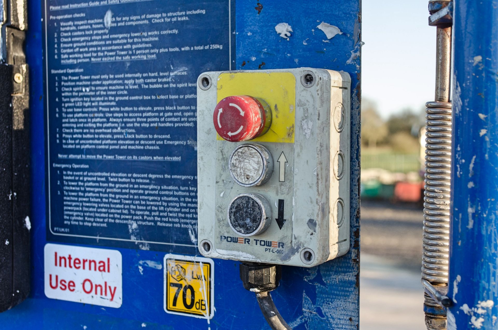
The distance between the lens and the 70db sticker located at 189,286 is seventy-five centimetres.
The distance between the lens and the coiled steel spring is sixty-one centimetres.
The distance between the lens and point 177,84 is seventy-five centimetres.
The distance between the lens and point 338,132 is sixty-five centimetres.
